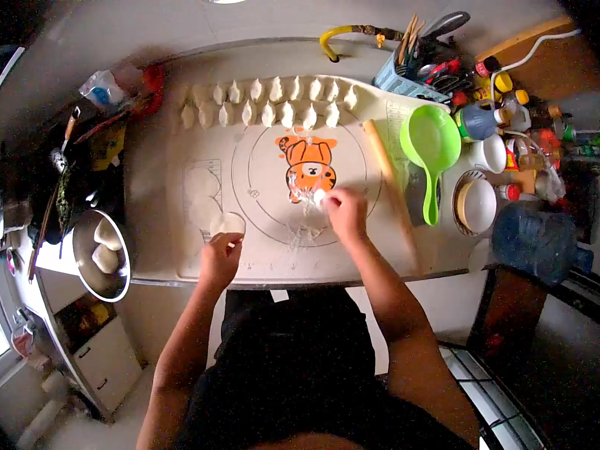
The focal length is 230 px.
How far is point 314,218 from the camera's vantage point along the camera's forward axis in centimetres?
51.6

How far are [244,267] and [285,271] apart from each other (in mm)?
100

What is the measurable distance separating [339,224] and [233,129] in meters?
0.311

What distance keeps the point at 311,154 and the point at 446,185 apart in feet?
1.199

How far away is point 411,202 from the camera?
515 mm

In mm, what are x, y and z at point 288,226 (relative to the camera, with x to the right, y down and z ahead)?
(-27, 3, 516)

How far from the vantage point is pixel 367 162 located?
497mm

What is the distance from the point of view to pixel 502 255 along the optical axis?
52.2cm

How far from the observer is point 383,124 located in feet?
1.593

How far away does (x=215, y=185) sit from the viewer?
497mm

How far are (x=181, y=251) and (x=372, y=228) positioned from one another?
46.9 centimetres

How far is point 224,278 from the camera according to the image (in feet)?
1.232

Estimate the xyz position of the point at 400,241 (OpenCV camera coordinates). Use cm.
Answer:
(24.1, 3.8, 51.3)

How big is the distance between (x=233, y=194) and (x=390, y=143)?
385mm

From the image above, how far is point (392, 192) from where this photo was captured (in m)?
0.505

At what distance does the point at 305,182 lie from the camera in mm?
504

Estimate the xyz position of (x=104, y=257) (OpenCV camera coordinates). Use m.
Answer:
(-0.520, 0.085, 0.442)
